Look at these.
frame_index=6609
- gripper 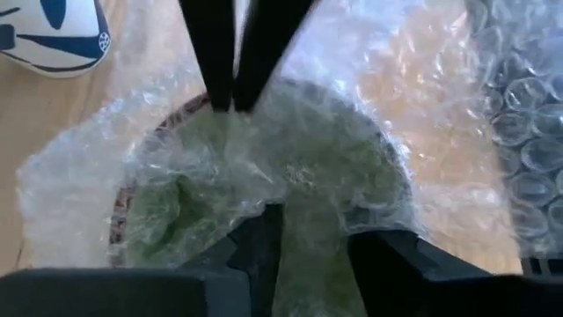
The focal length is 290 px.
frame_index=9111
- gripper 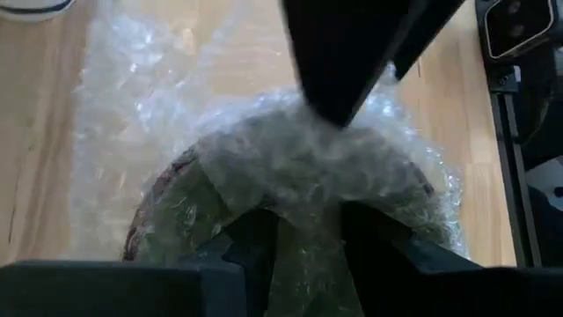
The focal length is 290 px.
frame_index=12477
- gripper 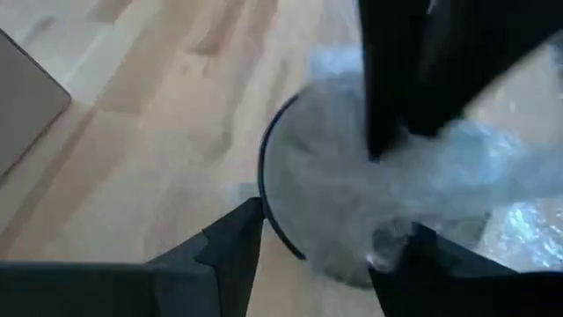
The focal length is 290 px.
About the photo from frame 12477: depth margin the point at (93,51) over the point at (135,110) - 4.0 centimetres
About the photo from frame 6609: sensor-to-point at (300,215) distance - 9.2 centimetres
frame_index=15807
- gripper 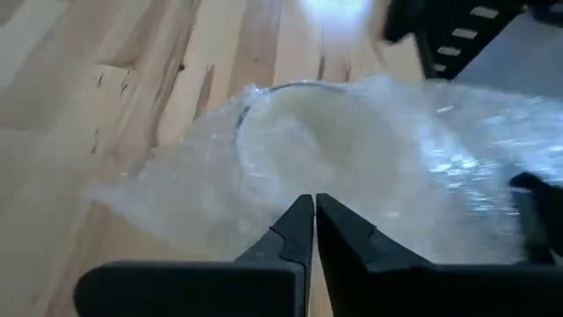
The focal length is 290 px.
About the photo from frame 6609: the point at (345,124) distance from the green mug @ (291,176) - 2.4 centimetres
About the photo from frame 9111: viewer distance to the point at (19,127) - 17.0 centimetres
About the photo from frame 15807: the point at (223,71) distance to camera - 30.9 centimetres
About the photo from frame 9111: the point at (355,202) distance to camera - 9.3 centimetres
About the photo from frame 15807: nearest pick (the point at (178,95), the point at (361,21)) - the point at (178,95)
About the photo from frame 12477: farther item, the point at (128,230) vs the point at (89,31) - the point at (89,31)
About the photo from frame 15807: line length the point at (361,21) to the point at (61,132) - 38.5 centimetres
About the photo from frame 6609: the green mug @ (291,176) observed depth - 9.3 centimetres
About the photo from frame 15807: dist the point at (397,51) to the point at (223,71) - 23.8 centimetres
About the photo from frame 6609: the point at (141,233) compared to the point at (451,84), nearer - the point at (141,233)
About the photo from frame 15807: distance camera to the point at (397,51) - 38.4 centimetres
